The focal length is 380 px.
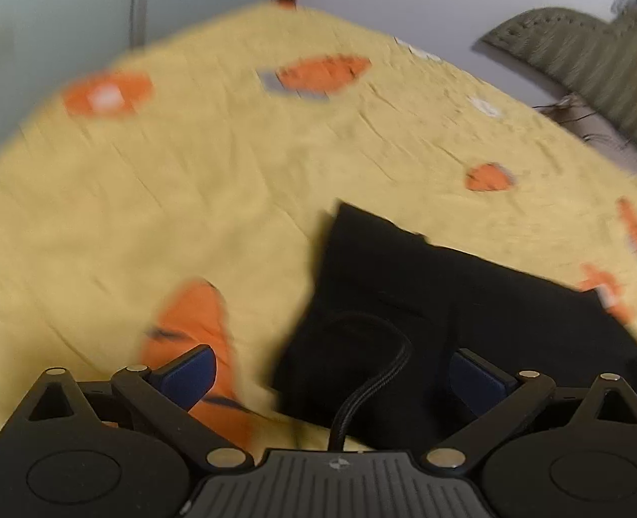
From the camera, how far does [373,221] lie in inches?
12.16

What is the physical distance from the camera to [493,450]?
0.06 meters

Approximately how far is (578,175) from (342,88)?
435 millimetres

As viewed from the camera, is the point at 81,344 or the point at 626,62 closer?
the point at 81,344

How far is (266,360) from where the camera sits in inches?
8.69

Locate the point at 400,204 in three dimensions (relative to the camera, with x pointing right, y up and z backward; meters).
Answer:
(0.075, 0.051, -0.340)

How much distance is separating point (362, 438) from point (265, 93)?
1.214 feet

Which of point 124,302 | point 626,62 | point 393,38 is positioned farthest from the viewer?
point 626,62

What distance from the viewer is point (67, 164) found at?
0.26 m

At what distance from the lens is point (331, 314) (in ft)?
0.82

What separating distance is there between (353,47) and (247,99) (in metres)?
0.30

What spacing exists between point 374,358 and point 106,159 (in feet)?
0.88

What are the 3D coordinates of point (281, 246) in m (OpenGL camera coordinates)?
(-0.027, 0.009, -0.277)

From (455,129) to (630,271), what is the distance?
334 millimetres

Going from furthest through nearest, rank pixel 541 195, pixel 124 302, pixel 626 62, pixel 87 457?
pixel 626 62 > pixel 541 195 > pixel 124 302 > pixel 87 457

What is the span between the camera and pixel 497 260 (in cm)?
33.1

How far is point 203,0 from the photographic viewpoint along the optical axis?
2.654 ft

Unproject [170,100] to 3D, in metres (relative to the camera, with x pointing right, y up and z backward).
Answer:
(-0.158, 0.166, -0.348)

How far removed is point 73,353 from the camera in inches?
7.31

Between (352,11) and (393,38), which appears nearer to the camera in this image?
(393,38)

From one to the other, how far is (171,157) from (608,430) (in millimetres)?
336

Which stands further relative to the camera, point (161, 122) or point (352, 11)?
point (352, 11)

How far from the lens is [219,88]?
0.39 m
